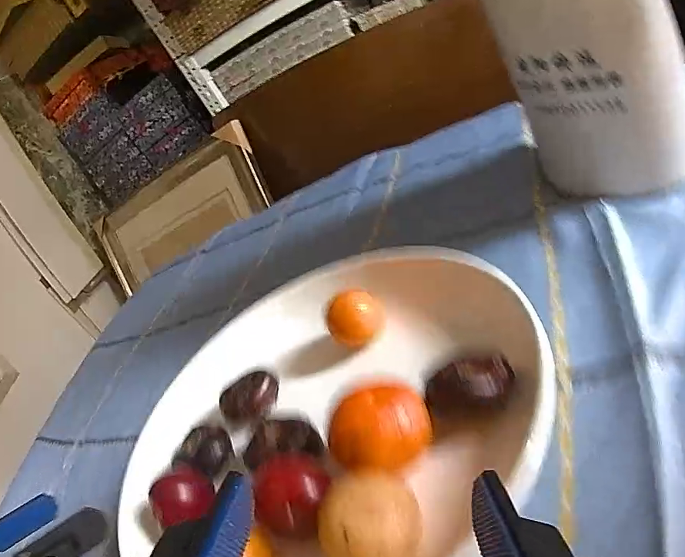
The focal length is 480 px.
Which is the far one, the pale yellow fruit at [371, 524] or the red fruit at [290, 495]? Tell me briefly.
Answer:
I think the red fruit.
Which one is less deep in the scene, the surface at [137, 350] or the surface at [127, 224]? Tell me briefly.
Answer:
The surface at [137, 350], it seems.
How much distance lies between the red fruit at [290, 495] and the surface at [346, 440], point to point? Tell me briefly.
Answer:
They're about 1.3 inches apart.
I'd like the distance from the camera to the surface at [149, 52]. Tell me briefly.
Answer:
Looks like 56.6 inches.
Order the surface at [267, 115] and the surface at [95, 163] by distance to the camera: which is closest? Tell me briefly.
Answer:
Going with the surface at [267, 115].
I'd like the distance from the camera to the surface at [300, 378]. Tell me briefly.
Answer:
It's 12.0 inches away.
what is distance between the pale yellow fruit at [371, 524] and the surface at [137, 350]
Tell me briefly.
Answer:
They're about 17.9 inches apart.
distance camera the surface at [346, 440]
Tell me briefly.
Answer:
Estimated at 7.5 inches.
